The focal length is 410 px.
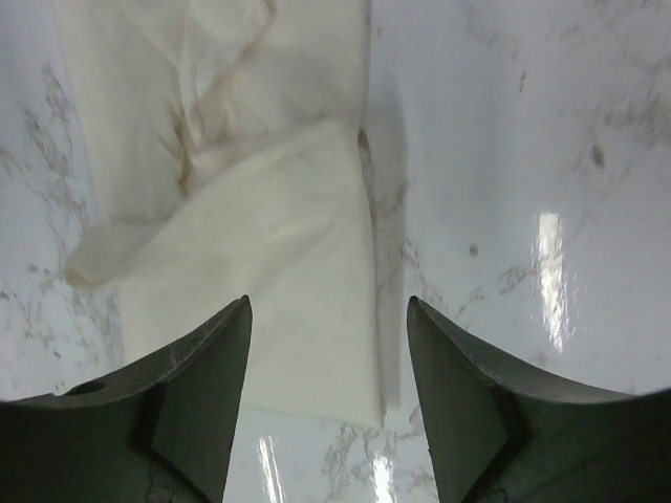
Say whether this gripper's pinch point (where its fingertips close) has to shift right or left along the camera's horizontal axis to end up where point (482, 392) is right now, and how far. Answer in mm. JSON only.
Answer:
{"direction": "right", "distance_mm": 29}

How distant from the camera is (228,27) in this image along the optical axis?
10.64 inches

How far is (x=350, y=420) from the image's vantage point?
28.4 centimetres

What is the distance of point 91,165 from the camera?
34.2 cm

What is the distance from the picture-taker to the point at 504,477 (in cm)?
6.8

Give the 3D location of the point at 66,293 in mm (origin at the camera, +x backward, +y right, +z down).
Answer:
(-391, -257, 40)

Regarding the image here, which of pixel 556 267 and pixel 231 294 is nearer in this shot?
pixel 556 267

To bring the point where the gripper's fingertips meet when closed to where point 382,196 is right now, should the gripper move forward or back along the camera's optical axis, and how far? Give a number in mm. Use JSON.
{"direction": "forward", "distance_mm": 109}

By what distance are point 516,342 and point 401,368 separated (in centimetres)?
7.7

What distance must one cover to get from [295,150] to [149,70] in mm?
132

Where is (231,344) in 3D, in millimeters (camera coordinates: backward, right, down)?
(-120, -30, 27)

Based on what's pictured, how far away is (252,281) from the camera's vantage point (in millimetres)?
289

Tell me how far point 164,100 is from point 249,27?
8.6cm

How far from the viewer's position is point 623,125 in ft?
0.673

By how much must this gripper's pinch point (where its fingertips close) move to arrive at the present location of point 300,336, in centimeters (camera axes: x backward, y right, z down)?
(-12.3, -2.0, 3.5)

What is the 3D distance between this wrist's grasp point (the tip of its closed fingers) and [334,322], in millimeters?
112

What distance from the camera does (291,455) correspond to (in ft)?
1.094

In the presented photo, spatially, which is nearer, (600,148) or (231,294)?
(600,148)

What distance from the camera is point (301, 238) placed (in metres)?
0.267

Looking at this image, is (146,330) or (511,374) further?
(146,330)

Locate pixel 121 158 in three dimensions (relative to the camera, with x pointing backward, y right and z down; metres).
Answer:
(-0.328, -0.172, -0.076)

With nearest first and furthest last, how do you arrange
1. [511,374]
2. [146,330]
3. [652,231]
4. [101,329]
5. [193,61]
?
[511,374] < [652,231] < [193,61] < [146,330] < [101,329]

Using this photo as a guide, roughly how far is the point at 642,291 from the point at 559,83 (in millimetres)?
120

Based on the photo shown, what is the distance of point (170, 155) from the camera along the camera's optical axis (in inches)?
12.19

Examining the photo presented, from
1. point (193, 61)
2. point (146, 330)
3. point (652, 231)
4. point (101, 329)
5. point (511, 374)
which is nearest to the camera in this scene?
point (511, 374)

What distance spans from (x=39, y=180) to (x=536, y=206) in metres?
0.409

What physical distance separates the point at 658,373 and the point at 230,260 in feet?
0.895
